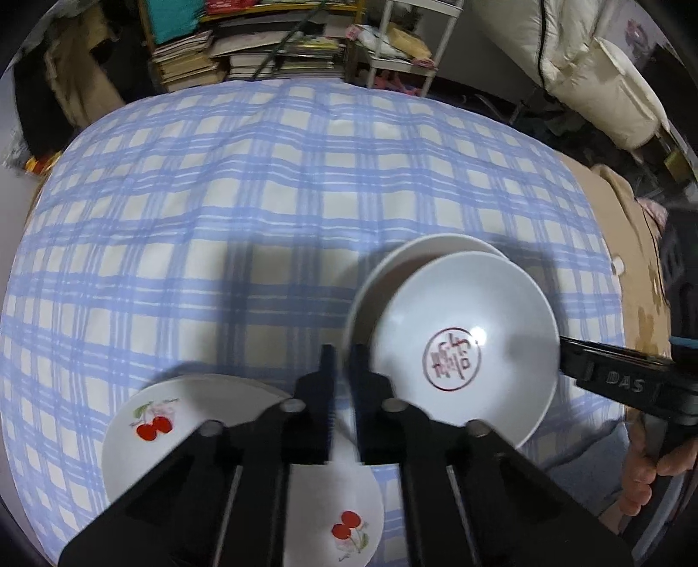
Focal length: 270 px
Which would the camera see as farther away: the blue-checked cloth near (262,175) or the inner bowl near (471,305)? blue-checked cloth
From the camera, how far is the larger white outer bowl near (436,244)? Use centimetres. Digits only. 14.7
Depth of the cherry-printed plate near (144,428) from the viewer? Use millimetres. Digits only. 118
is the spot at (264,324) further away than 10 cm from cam yes
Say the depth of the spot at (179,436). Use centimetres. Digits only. 13.0
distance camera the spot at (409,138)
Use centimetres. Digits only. 25.3
